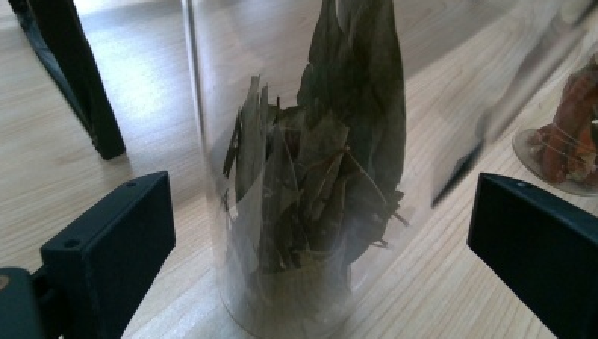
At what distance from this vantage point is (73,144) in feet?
0.603

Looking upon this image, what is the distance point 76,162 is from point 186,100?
0.077 meters

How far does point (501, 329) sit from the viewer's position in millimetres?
154

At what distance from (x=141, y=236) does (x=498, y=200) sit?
9.1cm

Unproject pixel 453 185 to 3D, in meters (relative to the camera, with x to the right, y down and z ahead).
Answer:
(0.096, 0.010, 0.207)

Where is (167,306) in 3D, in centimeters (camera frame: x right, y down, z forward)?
(-5.6, 5.9, 13.9)

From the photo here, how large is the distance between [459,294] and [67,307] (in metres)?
0.162

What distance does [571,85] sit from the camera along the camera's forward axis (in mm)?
200

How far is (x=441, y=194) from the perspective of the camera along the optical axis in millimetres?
200

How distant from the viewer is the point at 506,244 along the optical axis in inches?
3.37

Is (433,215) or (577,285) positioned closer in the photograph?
(577,285)

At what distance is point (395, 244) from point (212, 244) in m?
0.094

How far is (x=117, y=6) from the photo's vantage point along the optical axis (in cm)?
28.7

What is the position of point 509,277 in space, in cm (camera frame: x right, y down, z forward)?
(5.4, 2.8, 8.5)

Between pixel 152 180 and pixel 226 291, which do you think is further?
pixel 226 291

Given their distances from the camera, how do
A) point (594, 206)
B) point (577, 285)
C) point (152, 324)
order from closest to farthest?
1. point (577, 285)
2. point (152, 324)
3. point (594, 206)

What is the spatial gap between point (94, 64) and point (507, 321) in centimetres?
22.0

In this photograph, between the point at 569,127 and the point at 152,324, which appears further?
the point at 569,127

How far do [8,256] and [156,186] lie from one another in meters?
0.113

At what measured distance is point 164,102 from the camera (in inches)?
8.50

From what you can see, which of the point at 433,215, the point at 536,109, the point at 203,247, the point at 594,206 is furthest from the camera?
the point at 536,109

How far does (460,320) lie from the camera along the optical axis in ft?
0.505

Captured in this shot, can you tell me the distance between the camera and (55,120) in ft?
0.633
